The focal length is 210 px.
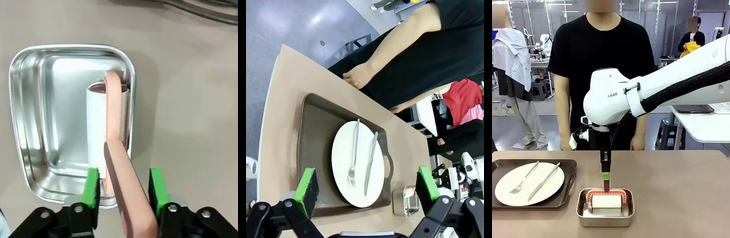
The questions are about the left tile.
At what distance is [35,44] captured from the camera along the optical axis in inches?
9.37

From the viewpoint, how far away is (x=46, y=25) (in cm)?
23.0

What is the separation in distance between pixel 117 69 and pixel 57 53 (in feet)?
0.24

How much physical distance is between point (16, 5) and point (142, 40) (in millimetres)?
165

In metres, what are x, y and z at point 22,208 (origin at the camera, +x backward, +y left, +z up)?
(-0.337, 0.177, -0.159)

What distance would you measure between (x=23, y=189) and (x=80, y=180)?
119 mm

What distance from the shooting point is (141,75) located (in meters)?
0.24

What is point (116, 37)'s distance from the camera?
228mm

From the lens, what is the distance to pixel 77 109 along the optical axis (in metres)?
0.26

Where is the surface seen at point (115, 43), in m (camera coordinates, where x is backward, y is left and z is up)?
(-0.230, 0.005, 0.085)

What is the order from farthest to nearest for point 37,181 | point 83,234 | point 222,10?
point 37,181 > point 222,10 > point 83,234

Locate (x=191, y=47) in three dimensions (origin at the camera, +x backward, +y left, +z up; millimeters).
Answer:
(-222, -80, 81)

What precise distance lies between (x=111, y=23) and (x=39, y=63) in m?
0.10

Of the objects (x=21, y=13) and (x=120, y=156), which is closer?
(x=120, y=156)

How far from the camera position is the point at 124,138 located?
0.22 metres

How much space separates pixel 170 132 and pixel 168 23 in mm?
130

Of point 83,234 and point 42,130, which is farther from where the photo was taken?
point 42,130

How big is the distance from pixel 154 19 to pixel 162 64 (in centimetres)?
5.2

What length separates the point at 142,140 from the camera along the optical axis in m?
0.27

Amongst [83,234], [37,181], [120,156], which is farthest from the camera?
[37,181]

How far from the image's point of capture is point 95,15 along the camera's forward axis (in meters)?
0.22

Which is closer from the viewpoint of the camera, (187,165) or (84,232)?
(84,232)

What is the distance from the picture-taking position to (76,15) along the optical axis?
22.3cm
